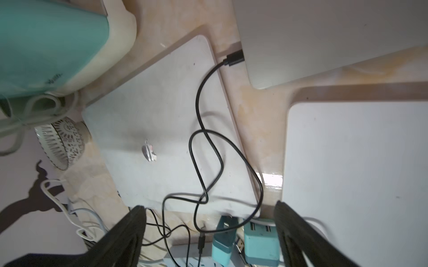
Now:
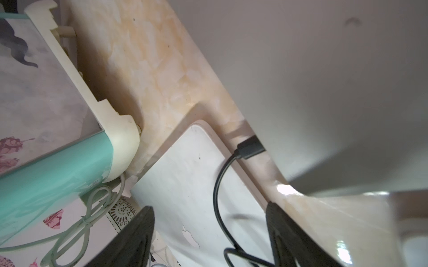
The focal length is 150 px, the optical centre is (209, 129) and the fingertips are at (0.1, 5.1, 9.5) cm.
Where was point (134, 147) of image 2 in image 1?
[123, 51]
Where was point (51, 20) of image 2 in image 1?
out of view
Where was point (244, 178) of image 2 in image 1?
[221, 84]
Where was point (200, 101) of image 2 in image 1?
[206, 23]
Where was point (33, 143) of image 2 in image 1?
out of view
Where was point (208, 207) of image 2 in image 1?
[183, 111]
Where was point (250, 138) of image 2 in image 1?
[236, 51]
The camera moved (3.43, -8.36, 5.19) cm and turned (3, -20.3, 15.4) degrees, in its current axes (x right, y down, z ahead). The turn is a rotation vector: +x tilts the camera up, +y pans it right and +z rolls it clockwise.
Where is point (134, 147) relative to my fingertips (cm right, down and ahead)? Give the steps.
In image 1: (123, 51)
Lens distortion: small, but non-square pixels can throw off triangulation
Depth by eye ≈ 17.9 cm
Right of the camera ≈ -9.0 cm
Down from the camera ≈ 2.0 cm
Offset = (right, down, depth) - fingertips = (-9.0, 2.0, 17.9) - (0.1, 5.1, 9.5) = (-9.1, -3.1, 8.4) cm
Between the fingers? no
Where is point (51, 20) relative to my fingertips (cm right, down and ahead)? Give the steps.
In image 1: out of view, so can't triangulate
Depth by eye ≈ 15.7 cm
Right of the camera ≈ -16.7 cm
Down from the camera ≈ -10.7 cm
Offset = (right, down, depth) - fingertips = (-16.7, -10.7, 15.7) - (0.1, 5.1, 9.5) = (-16.8, -15.8, 6.2) cm
Between the fingers? no
